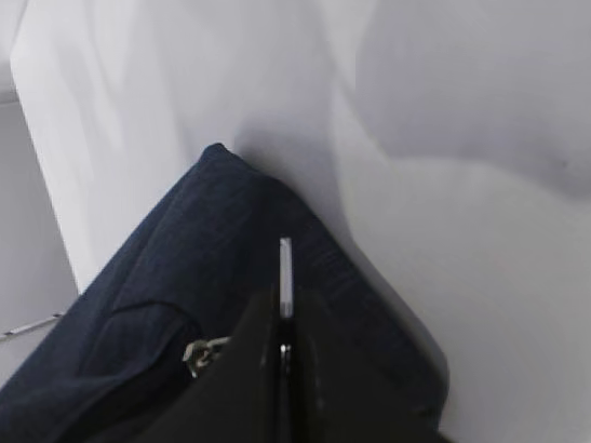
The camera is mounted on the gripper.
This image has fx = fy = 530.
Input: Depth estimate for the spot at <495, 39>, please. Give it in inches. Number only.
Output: 4.5
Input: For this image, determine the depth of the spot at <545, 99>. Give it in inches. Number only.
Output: 4.3
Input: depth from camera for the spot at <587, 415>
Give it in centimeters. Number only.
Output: 12.2
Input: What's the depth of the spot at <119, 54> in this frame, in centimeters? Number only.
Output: 32.2
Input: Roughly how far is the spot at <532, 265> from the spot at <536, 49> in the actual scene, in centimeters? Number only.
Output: 4.8
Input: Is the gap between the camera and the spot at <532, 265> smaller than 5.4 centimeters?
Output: No
